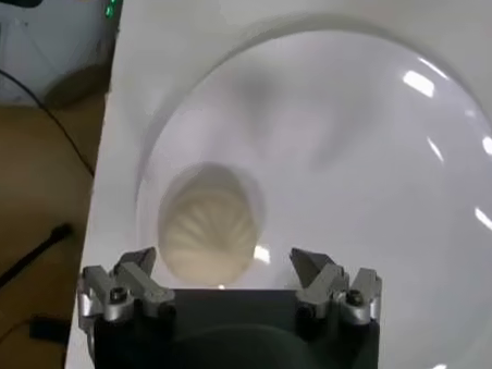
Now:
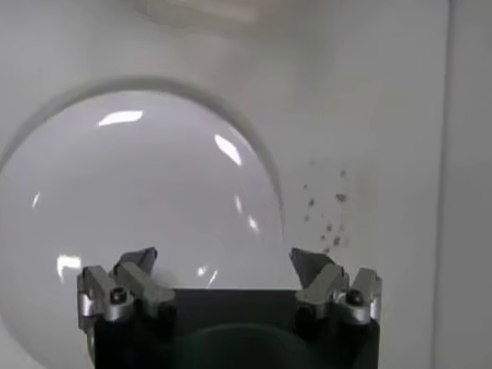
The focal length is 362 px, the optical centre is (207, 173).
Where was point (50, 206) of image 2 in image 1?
[214, 175]
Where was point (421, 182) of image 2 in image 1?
out of view
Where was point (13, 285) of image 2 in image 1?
[166, 269]
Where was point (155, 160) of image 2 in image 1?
[347, 127]
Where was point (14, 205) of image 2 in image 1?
[175, 170]
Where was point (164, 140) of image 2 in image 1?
[364, 102]
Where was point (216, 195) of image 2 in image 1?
[421, 180]
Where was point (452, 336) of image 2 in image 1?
out of view
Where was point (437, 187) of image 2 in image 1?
out of view
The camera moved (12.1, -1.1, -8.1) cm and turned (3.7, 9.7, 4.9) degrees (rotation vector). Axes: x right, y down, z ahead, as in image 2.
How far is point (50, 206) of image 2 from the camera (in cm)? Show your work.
Match in image 1: (214, 175)
Lens distortion: small
With the camera's turn undone = (214, 175) rotated by (-3.7, -9.7, -4.9) degrees = (153, 201)
Shift in x = 153 - 50 = 103 px
Pixels from centre = 153 - 207 = -54 px
Depth = (focal length * move right - pixels from centre * move ahead) / shift = (362 * 12.1 - (-54) * (-8.1)) / 103 = (4380.2 - 437.4) / 103 = 3942.8 / 103 = 38.3 cm
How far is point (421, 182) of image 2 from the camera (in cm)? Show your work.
Match in image 1: out of view, so can't triangulate
Depth ~ 47.6 cm
